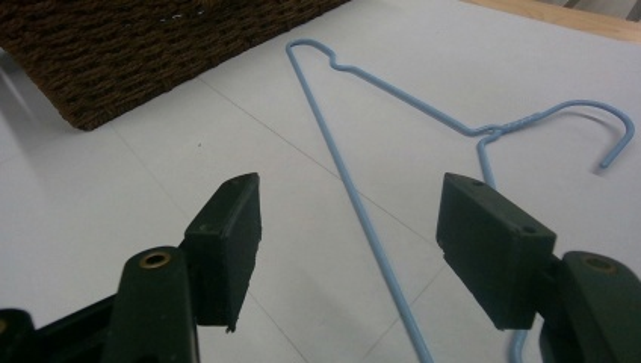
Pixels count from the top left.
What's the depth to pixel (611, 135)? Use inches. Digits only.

9.1

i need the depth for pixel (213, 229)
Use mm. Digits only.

70

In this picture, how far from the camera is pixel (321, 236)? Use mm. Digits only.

198

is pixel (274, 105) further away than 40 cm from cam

No

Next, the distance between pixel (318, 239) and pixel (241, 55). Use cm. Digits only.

24.1

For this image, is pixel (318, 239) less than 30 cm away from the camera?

Yes

